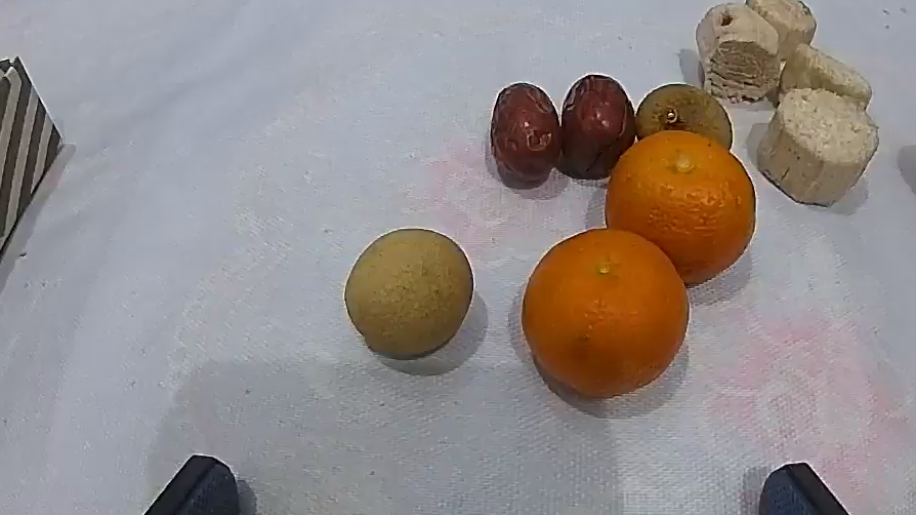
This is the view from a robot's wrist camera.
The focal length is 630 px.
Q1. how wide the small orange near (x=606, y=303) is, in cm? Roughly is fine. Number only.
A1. 3

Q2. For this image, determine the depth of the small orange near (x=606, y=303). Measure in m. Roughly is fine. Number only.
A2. 0.11

